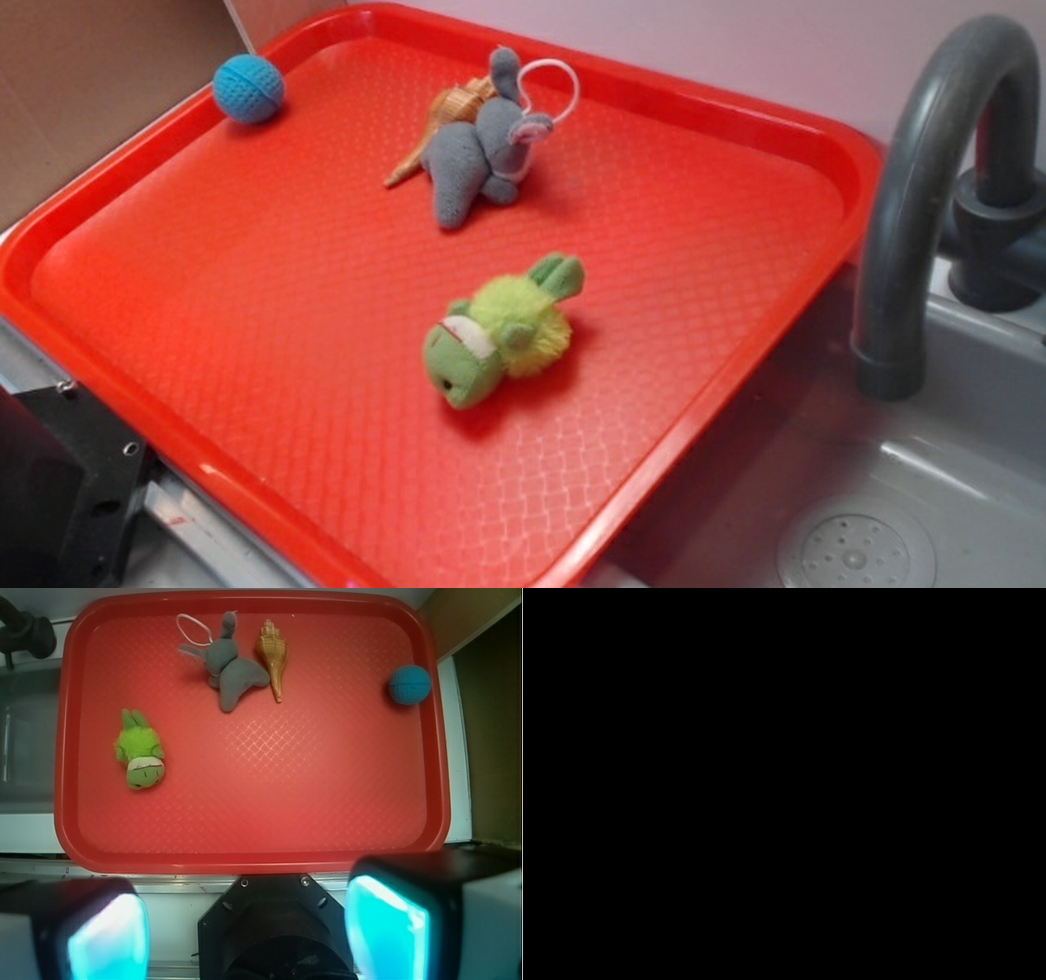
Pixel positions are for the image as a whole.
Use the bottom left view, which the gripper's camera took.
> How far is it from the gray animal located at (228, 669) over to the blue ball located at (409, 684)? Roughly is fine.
Estimated: 174 millimetres.
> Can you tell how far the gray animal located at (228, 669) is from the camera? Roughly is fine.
Approximately 252 millimetres.
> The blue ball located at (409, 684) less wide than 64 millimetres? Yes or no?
Yes
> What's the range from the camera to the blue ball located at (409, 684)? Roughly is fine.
About 249 millimetres from the camera.
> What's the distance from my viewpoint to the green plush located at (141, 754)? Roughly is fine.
248 millimetres.
